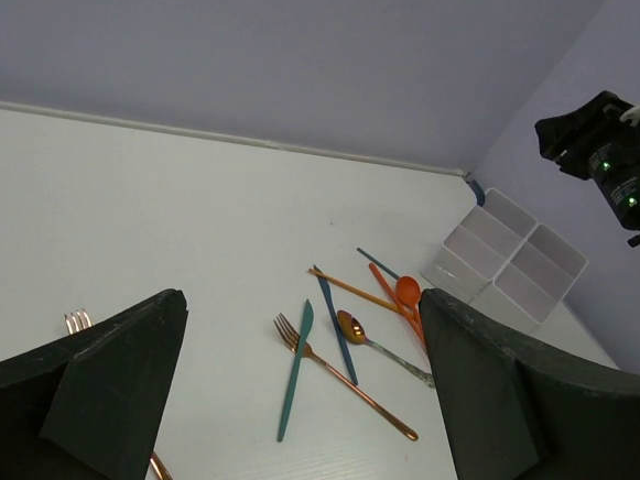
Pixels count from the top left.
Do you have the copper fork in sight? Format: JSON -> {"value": true}
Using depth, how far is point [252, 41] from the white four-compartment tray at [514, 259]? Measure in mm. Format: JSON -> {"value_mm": 543}
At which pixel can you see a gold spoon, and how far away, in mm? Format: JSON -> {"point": [355, 328], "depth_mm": 548}
